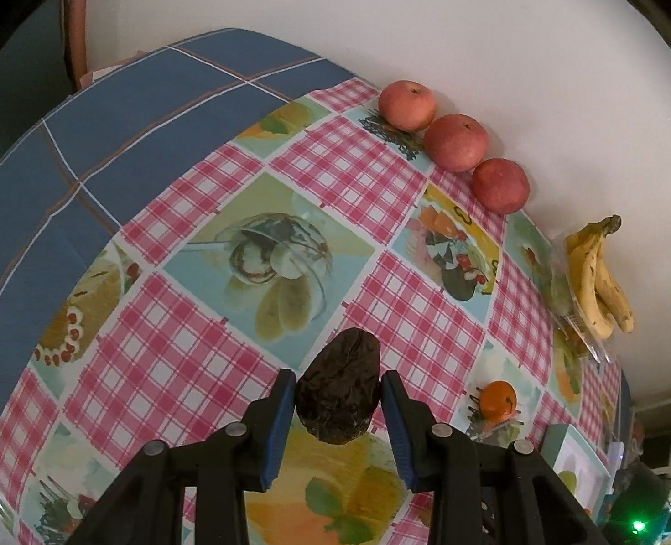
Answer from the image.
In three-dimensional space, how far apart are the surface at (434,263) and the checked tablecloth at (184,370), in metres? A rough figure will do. 0.21 metres
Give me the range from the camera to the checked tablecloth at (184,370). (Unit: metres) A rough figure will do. 0.14 metres
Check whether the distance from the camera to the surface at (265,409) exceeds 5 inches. no
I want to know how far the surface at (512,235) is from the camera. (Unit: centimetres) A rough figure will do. 32 centimetres
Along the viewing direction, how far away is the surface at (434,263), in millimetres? 239 millimetres
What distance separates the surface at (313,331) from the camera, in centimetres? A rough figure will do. 18 centimetres
